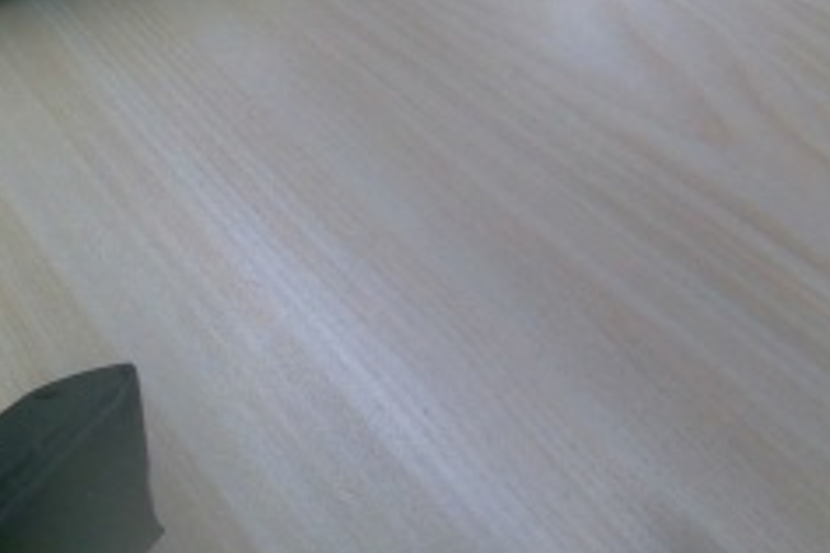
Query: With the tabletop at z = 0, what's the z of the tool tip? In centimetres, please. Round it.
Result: The tips are 3 cm up.
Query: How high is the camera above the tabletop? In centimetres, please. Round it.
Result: The camera is at 13 cm.
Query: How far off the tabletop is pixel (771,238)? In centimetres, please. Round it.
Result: It's 0 cm up.
